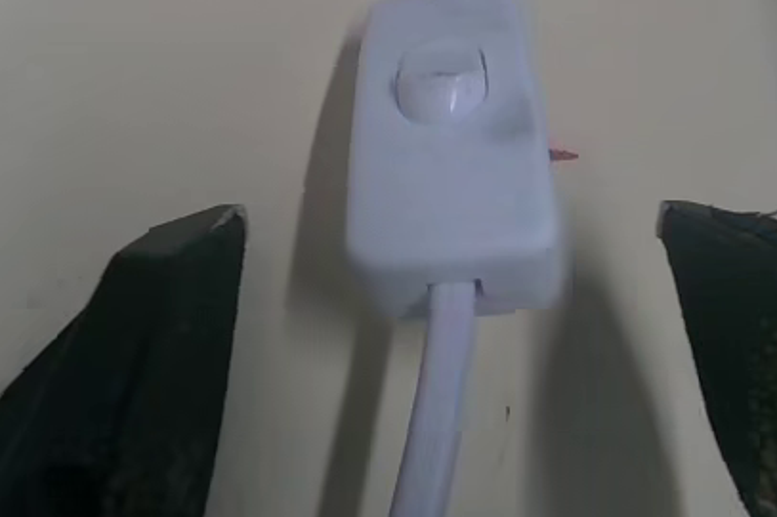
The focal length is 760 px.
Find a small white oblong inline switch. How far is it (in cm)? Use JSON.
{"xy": [441, 75], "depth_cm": 10.2}
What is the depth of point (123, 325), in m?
0.069
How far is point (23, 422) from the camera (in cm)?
6.2
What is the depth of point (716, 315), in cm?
8.5
